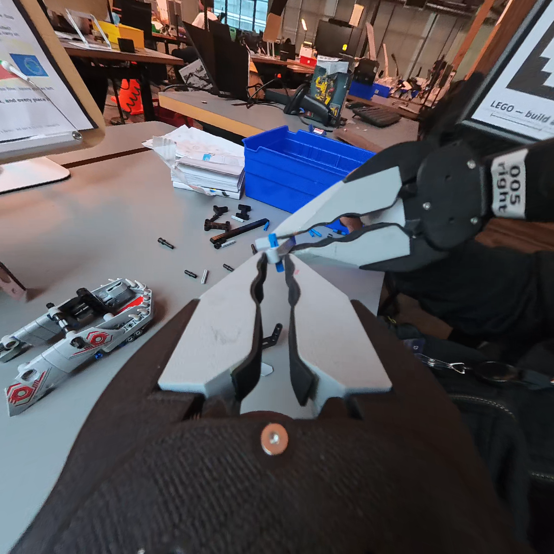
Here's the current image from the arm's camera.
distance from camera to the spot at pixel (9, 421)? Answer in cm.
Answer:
16.5
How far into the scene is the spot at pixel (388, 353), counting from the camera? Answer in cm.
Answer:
7.3
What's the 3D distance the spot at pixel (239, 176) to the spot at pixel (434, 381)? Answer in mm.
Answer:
467
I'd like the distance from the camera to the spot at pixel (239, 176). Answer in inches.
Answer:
18.0
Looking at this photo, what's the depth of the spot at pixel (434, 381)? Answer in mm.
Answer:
65
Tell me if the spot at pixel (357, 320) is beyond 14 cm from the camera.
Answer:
no
